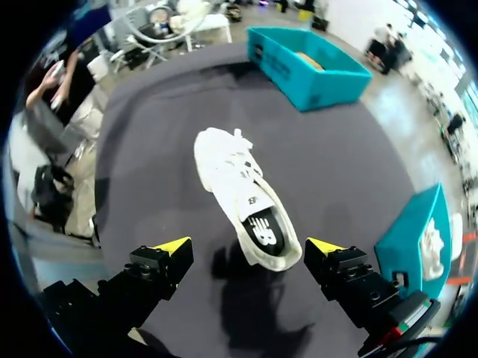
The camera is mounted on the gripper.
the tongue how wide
1.7 inches
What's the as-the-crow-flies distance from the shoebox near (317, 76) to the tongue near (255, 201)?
12.2 inches
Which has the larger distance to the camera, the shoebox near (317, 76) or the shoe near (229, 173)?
the shoebox
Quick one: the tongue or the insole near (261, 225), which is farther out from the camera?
the insole
